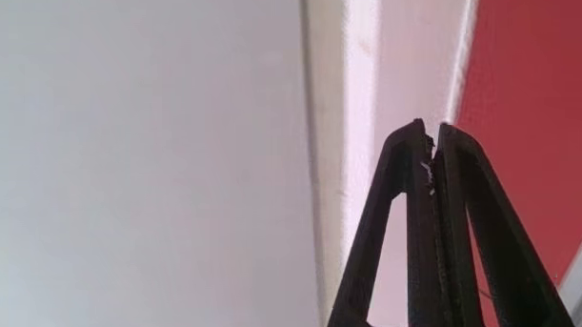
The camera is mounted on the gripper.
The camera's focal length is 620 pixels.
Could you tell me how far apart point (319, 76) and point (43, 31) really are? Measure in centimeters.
I get 19.0 cm.
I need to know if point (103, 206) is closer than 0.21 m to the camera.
no
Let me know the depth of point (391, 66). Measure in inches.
The camera is 17.4 in from point (391, 66).
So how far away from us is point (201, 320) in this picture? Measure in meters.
Around 0.570 m.
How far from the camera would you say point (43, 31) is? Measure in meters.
Close to 0.334 m.
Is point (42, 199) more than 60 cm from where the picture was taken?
no
